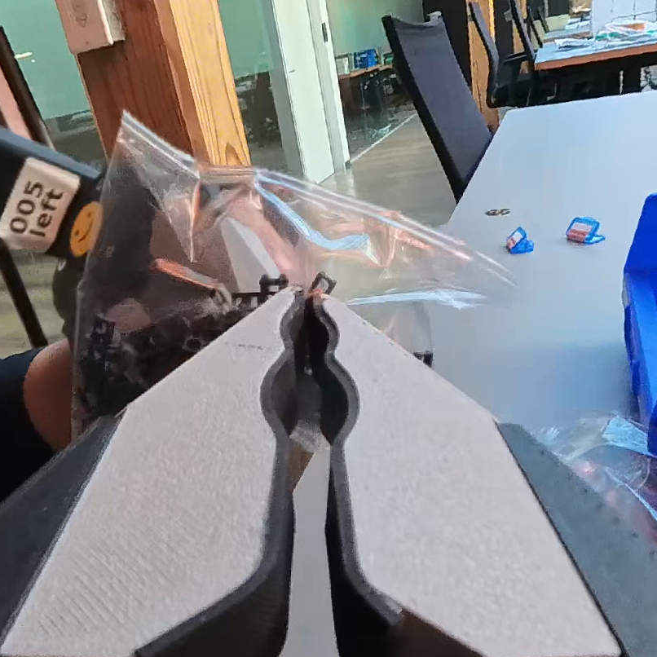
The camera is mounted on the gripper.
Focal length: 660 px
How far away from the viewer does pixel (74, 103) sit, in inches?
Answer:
106.9
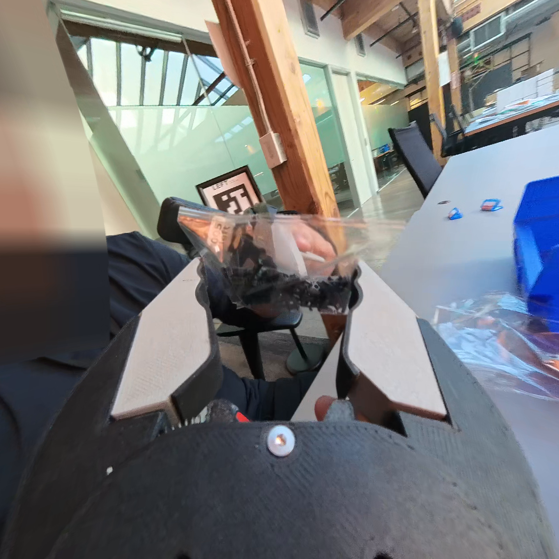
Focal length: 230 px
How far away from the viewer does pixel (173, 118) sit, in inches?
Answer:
78.4
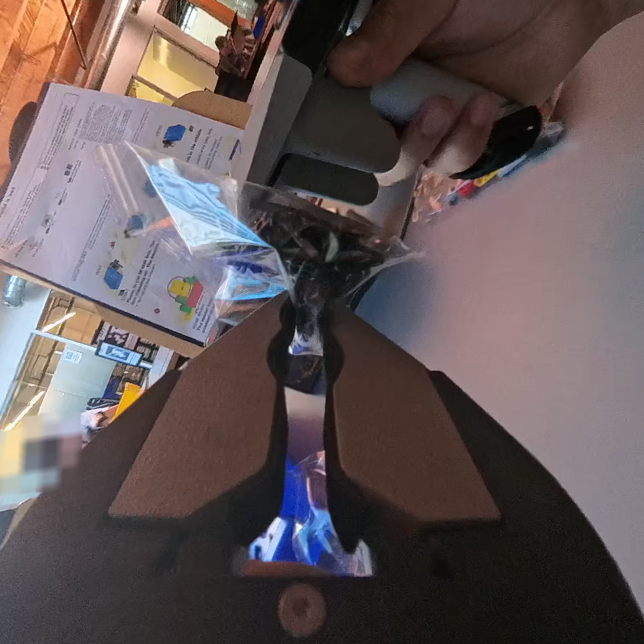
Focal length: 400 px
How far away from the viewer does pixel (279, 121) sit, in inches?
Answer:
5.8
